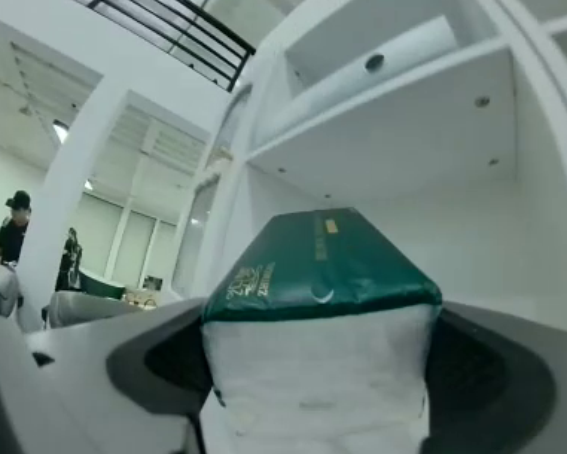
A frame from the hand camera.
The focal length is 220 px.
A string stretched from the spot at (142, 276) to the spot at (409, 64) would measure 6.63 m.
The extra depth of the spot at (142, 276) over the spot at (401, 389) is 5.39 m.
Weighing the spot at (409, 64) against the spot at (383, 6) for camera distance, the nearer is the spot at (409, 64).
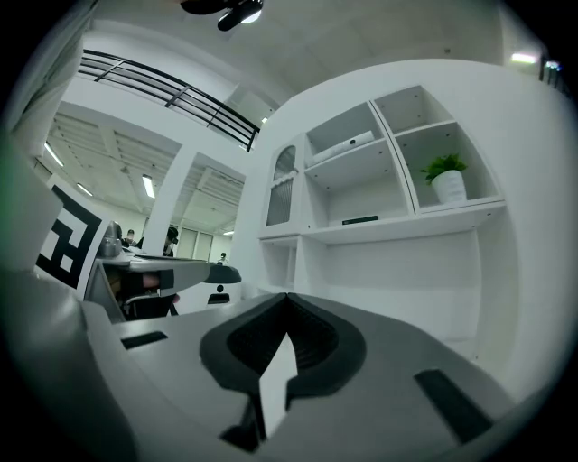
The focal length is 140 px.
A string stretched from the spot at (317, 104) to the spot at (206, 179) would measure 2.14 m.
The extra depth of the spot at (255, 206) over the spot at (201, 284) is 0.71 m.
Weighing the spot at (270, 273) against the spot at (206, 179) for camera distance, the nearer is the spot at (270, 273).
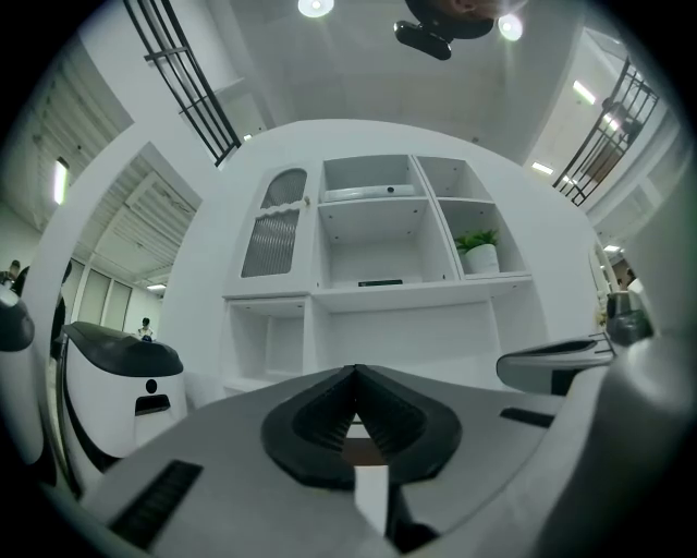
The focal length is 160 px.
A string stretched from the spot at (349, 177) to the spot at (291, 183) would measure 0.29 m.
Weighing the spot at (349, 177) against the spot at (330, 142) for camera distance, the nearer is the spot at (349, 177).
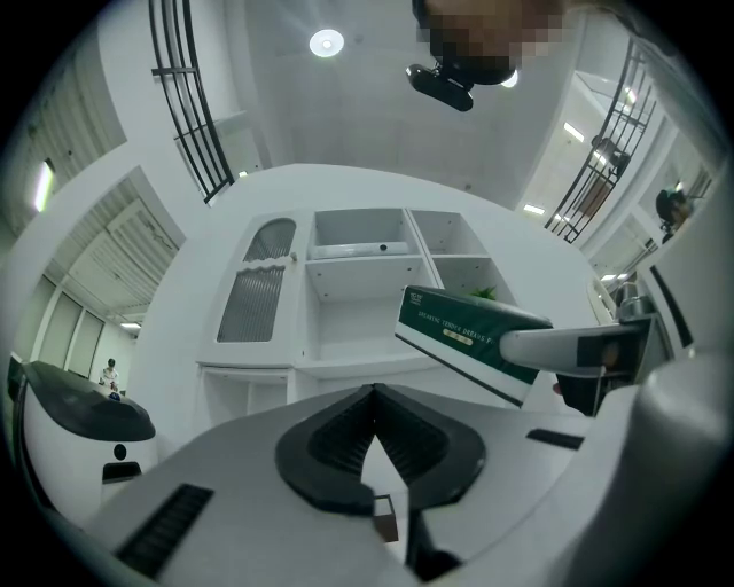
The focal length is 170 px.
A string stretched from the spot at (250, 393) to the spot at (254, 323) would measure 0.31 m.
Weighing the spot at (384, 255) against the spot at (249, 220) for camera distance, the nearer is the spot at (384, 255).
